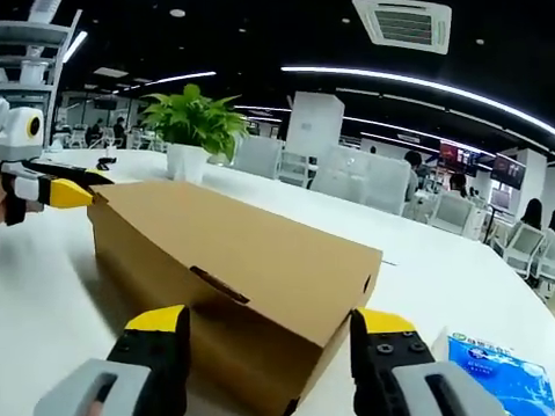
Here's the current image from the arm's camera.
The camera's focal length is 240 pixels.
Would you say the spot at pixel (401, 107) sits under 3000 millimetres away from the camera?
No.
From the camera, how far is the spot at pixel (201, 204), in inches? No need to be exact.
9 inches.
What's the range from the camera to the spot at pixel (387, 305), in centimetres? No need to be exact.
28 centimetres.
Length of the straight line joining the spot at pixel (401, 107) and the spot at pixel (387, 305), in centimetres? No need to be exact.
573 centimetres.
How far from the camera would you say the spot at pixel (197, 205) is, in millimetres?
235 millimetres.
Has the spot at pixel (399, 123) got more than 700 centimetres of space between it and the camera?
No.
